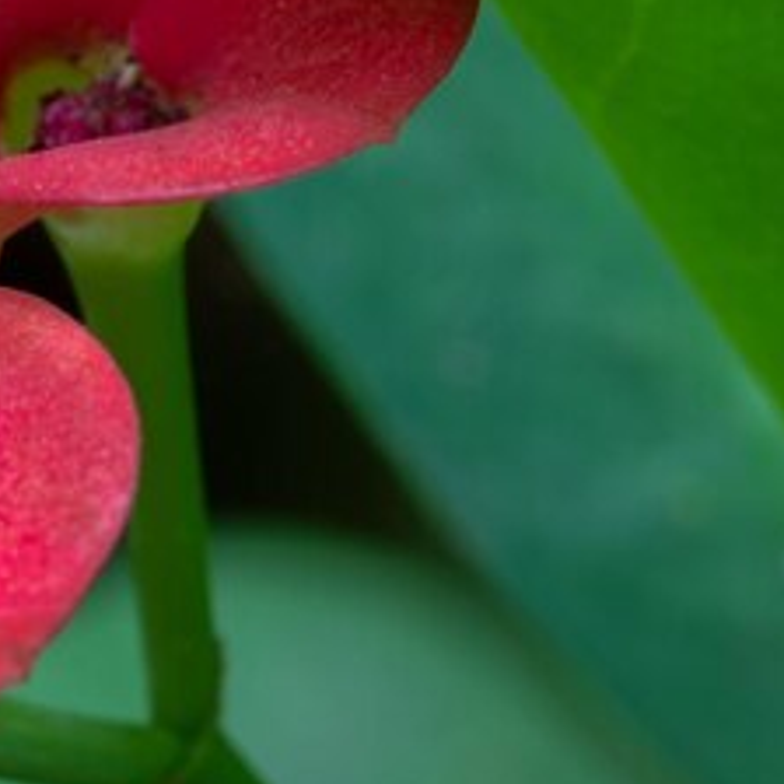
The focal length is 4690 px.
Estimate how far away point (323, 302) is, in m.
0.152
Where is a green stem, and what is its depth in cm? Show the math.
Position in the image: (169, 449)
Opposite edges: (120, 211), (190, 736)
Size in pixels = sqrt((190 - 120)^2 + (736 - 211)^2) = 530 px
Actual size: about 1.3 cm
Distance from the camera = focal length * actual size / size in pixels = 4690 * 1.3 / 530 = 11.5 cm
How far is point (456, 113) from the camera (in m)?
0.152
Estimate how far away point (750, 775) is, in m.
0.147
